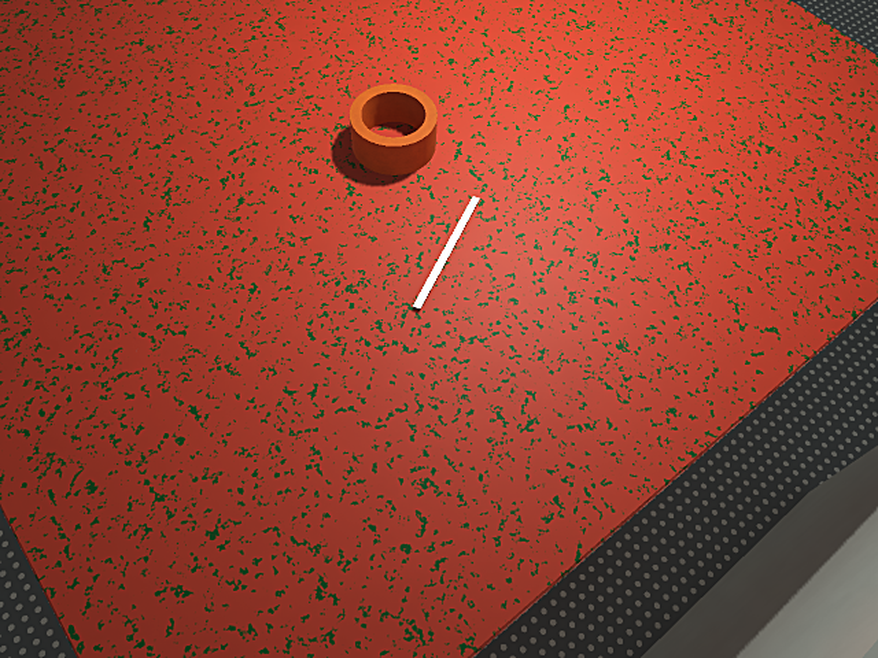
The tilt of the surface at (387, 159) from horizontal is 90°.
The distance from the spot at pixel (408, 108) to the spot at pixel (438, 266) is 8.9 inches.
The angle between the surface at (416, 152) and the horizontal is 90°.
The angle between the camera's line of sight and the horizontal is 59°.
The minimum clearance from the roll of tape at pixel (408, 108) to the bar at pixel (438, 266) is 3.0 inches.
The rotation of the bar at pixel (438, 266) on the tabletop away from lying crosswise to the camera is 66°.
